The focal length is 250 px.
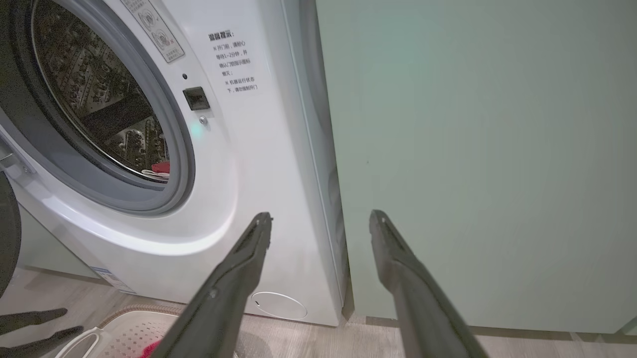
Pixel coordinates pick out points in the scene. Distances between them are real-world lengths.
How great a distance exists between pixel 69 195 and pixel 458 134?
60.5 centimetres

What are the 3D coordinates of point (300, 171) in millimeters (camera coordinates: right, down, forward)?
(-20, -10, 254)

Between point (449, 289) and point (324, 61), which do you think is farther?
point (449, 289)

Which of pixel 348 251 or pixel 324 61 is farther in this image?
pixel 348 251

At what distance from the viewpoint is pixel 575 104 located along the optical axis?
0.557 ft

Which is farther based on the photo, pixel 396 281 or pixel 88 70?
pixel 88 70

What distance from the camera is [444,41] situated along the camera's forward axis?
16.3cm

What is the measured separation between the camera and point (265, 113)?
0.715ft

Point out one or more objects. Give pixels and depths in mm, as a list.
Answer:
- pale green cabinet (473,149): 206 mm
- drum (99,99): 506 mm

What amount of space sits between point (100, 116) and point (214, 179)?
1.385 ft

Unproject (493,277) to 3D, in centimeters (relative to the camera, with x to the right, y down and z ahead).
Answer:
(22.4, 12.4, 30.5)

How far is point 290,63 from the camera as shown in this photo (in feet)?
0.645

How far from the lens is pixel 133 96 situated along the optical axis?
56.9 centimetres

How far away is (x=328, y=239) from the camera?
0.331m

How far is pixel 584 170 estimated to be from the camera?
0.199 m

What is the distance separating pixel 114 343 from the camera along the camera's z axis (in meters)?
0.440

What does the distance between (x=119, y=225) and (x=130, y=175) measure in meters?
0.096

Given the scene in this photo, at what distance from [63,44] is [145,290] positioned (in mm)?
546
